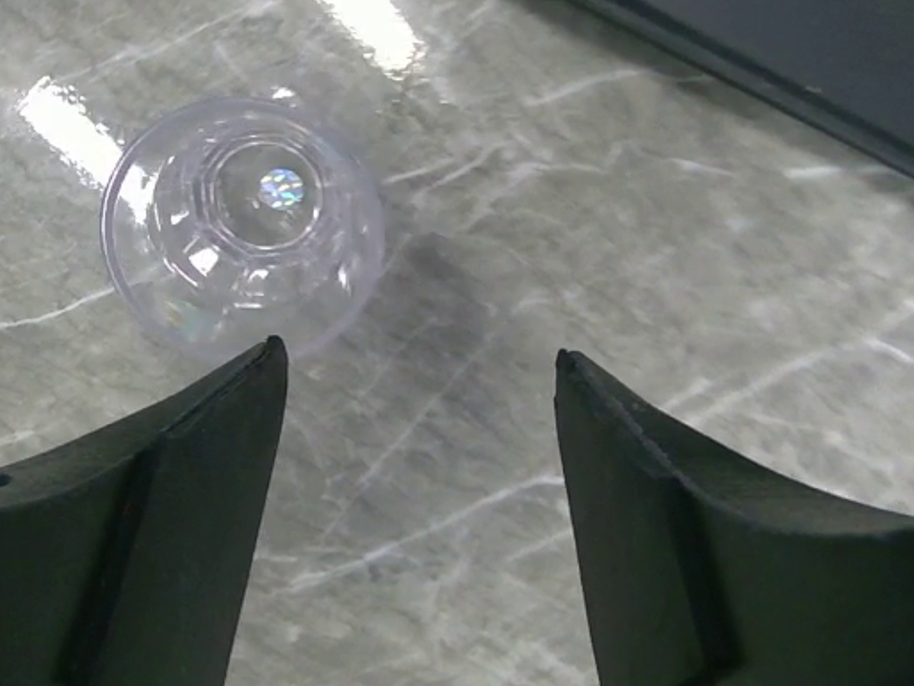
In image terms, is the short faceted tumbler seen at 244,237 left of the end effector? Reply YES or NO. YES
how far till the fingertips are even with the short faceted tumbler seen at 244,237 Something like 7.5 centimetres.
